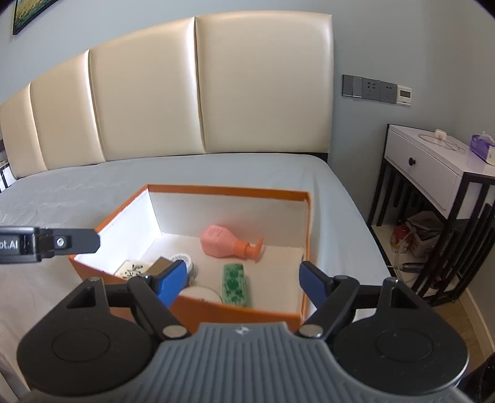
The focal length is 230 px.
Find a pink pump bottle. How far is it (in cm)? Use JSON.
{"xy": [222, 240], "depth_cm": 38.5}
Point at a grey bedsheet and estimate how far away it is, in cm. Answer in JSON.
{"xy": [93, 182], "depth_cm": 74.4}
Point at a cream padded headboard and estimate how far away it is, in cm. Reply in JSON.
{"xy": [201, 93], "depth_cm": 73.8}
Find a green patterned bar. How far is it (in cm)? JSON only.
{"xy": [235, 284], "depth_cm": 29.8}
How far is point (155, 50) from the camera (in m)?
0.643
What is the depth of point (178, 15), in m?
0.615
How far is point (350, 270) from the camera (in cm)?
35.6
